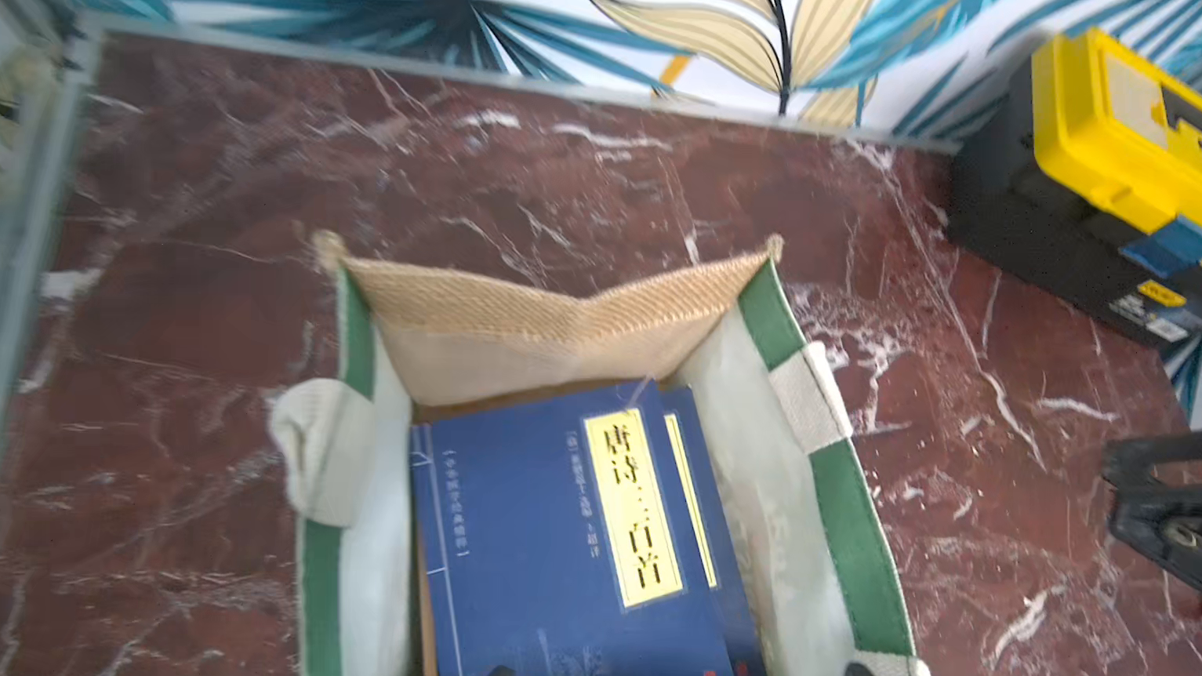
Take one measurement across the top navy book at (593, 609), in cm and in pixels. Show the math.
Real size ≈ 13.2 cm
Edge pixels: (436, 650), (705, 580)
Size in the image = √((705 - 436)² + (650 - 580)²) = 278 px
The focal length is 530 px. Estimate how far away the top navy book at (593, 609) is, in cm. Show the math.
Distance from the camera = focal length · real size / size in the image = 530 · 13.2 / 278 = 25.2 cm
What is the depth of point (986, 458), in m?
0.544
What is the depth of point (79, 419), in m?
0.327
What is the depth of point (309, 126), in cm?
43.4
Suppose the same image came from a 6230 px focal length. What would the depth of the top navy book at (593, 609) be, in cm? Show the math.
Distance from the camera = focal length · real size / size in the image = 6230 · 13.2 / 278 = 295.8 cm
